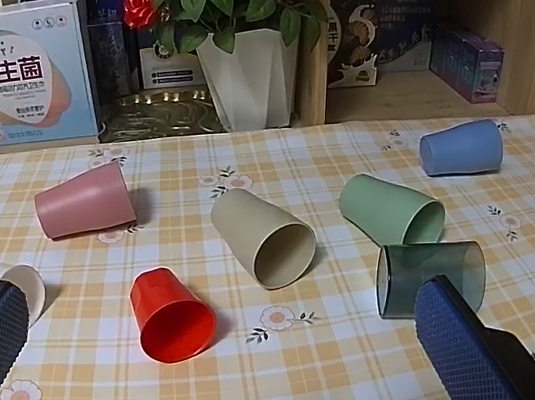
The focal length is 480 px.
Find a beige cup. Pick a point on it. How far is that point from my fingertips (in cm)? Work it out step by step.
Where the fingertips would meet: at (218, 269), depth ≈ 13.1 cm
Beige cup: at (262, 236), depth ≈ 42.1 cm
Ahead = object depth − fingertip depth = 42.1 − 13.1 = 29.0 cm
Right of the fingertips ≈ 3.9 cm
Down from the fingertips ≈ 4.8 cm
Total distance = √(ahead² + right² + down²) = √(29.0² + 3.9² + 4.8²) = 29.7 cm
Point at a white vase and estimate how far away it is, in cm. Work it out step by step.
Position in the image: (250, 81)
Opposite edges: (207, 85), (295, 75)
Apparent span = √((295 − 207)² + (85 − 75)²) = 89 px
Actual span ≈ 13.6 cm
Distance = focal length × actual span / apparent span = 480 × 13.6 / 89 = 73.3 cm
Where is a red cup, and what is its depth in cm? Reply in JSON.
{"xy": [176, 324], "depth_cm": 40.1}
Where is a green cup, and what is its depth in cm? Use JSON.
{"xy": [397, 215], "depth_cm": 44.3}
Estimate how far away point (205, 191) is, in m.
0.604
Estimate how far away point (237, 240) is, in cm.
45.6
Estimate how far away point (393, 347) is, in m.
0.374
